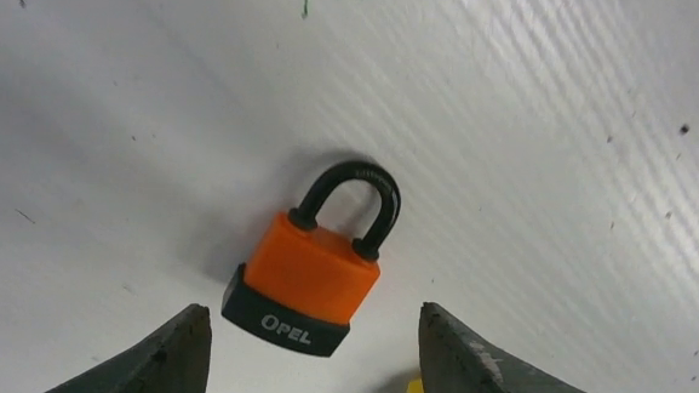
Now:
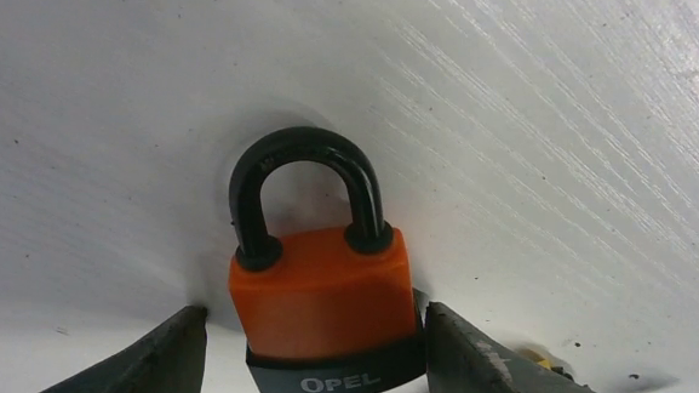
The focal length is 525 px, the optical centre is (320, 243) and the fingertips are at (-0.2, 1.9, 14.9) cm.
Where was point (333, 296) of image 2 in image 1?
[326, 271]
